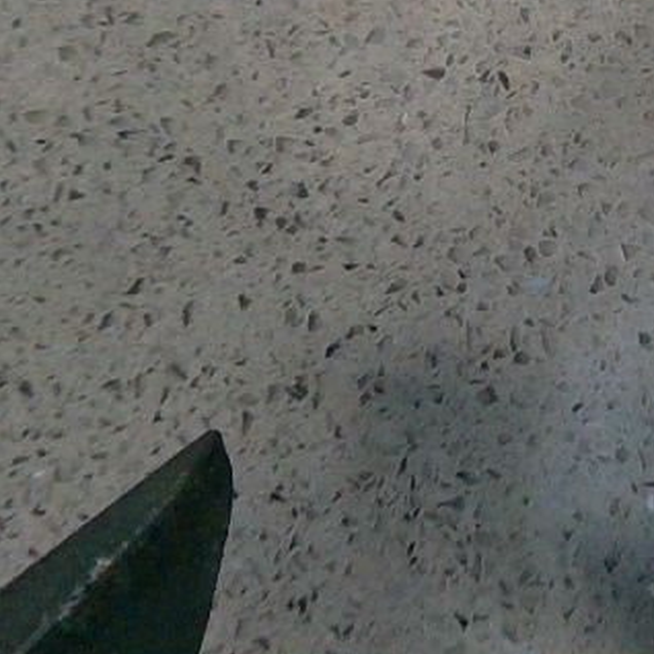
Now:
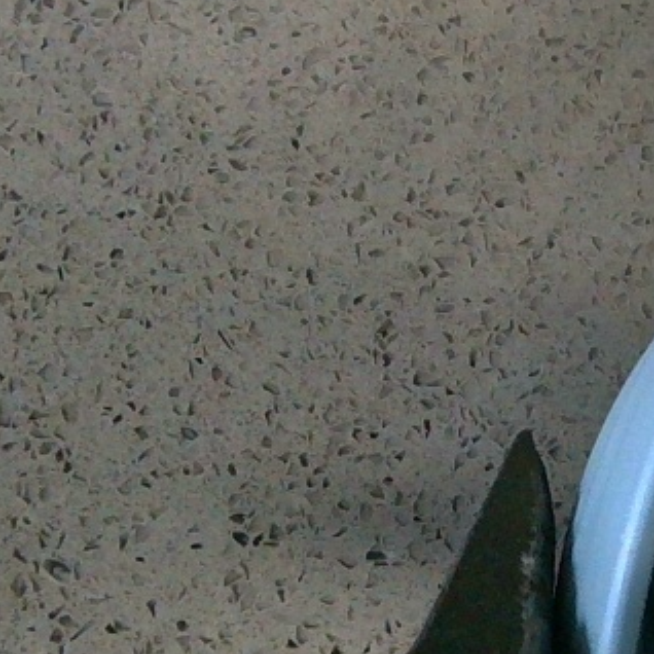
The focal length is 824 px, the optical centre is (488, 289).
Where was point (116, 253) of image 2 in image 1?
out of view
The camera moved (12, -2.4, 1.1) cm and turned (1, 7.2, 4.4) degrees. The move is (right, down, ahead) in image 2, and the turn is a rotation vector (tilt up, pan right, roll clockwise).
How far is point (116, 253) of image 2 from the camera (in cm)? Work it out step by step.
Match in image 1: out of view, so can't triangulate
Depth by eye ≈ 14.2 cm
